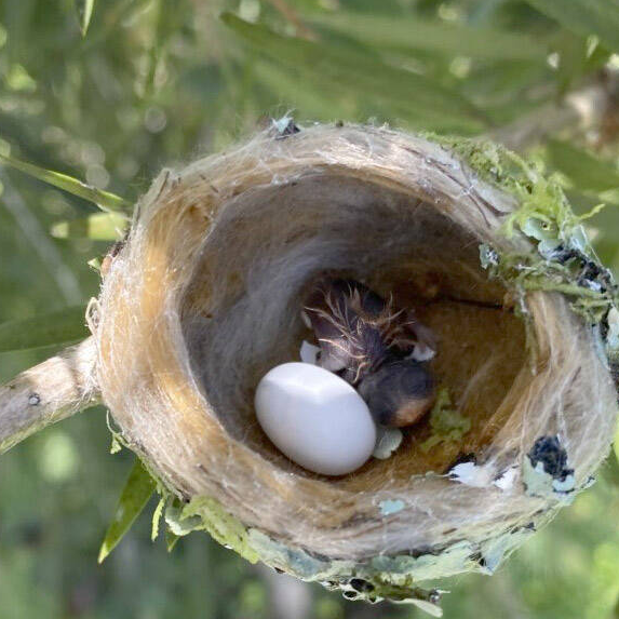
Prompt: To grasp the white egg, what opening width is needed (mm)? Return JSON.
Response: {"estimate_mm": 9}

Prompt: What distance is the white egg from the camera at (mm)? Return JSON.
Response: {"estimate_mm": 135}

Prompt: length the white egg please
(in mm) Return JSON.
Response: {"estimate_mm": 12}

